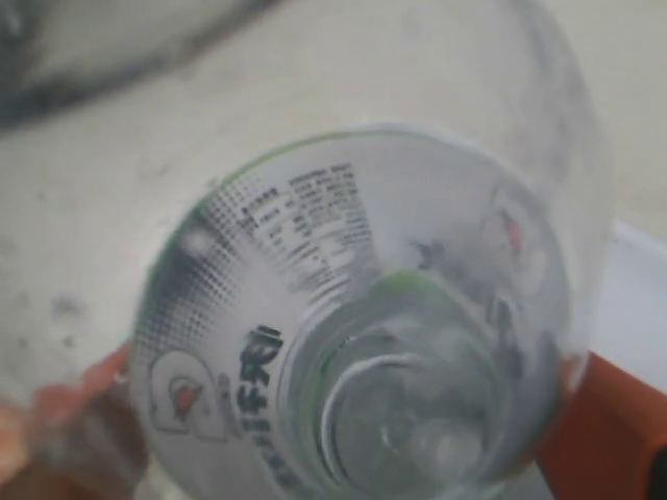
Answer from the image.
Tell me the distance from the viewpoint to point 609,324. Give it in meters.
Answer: roughly 0.197 meters
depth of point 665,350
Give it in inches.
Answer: roughly 7.4 inches
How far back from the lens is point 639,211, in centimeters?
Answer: roughly 21.3 centimeters
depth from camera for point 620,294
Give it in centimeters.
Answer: roughly 20.1 centimeters
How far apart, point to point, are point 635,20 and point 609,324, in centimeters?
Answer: roughly 16.8 centimeters
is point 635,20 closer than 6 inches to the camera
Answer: no
